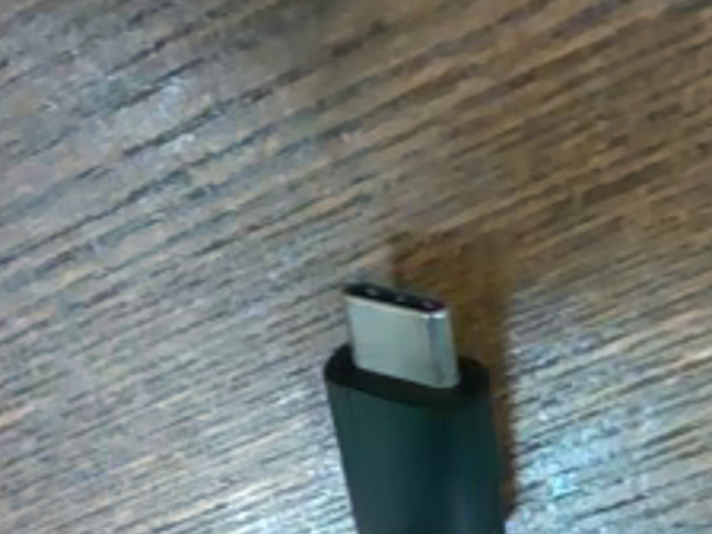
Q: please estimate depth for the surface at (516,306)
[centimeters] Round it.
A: 7 centimeters
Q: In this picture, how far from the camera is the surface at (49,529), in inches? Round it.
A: 4 inches
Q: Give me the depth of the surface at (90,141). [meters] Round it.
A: 0.08 meters
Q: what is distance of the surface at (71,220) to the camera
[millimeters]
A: 80 millimeters
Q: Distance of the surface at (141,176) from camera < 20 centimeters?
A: yes
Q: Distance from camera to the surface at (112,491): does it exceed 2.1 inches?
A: yes
